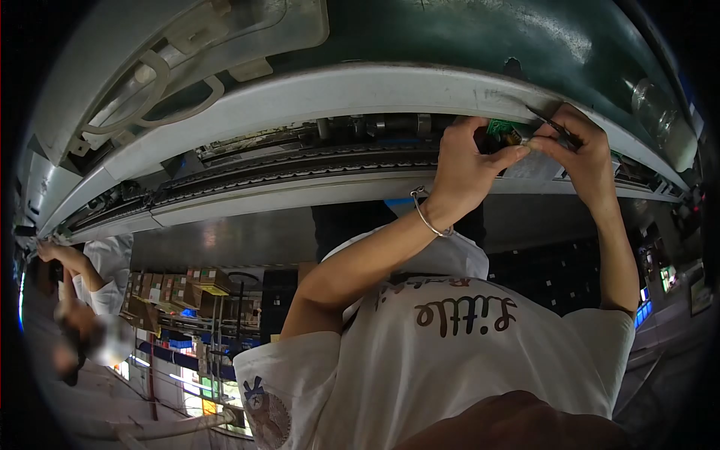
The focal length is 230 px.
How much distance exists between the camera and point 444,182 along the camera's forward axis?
0.622 feet

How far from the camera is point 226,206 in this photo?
27.0cm

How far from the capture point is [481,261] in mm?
410

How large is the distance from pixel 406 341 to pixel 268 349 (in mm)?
130

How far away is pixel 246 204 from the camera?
0.271m

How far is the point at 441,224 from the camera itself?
0.647 ft

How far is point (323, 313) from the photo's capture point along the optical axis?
9.82 inches

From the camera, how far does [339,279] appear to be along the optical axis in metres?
0.245

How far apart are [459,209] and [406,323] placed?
11.2cm

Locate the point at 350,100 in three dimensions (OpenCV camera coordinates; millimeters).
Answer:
(-12, -104, 156)

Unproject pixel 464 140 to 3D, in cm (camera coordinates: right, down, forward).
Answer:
(8.7, -8.4, 18.0)

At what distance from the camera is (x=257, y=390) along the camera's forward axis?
0.162 meters

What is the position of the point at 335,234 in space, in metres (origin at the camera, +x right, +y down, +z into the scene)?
(-0.063, 0.000, 0.463)

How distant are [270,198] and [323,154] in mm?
90

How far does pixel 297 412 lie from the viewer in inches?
5.57
